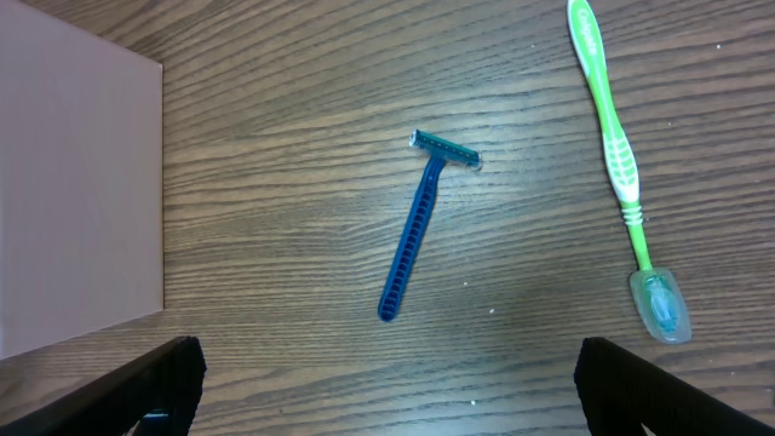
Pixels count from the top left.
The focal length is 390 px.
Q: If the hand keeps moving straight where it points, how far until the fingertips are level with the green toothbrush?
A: 9 cm.
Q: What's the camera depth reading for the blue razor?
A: 23 cm.
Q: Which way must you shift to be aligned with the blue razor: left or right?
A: Right.
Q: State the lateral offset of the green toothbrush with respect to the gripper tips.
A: Right 13 cm.
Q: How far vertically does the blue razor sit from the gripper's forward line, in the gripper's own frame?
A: Up 1 cm.
